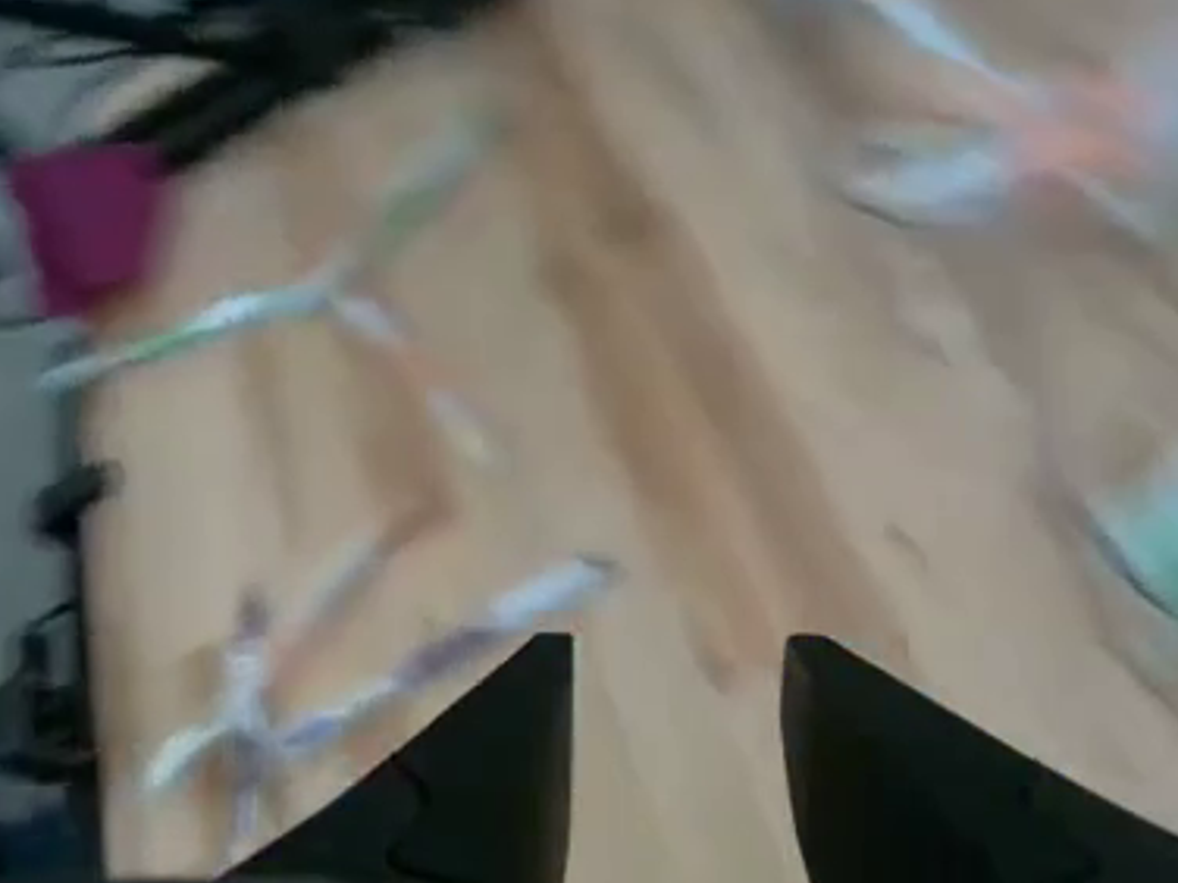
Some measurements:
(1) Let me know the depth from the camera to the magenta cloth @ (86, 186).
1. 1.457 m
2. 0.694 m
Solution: 2.
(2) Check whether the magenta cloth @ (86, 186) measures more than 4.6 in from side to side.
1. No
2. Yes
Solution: 1.
